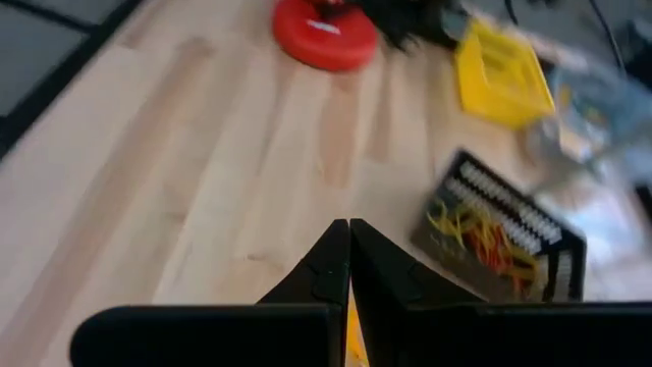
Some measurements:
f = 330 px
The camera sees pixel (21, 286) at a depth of 21.2 cm.
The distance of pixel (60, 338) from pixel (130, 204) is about 9.8 cm.
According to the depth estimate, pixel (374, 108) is 40.9 cm from the camera.
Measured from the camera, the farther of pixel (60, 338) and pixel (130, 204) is pixel (130, 204).
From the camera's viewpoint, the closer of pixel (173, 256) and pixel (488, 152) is pixel (173, 256).
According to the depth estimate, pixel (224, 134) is 32.1 cm from the camera.
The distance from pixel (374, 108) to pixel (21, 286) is 36.0 cm.
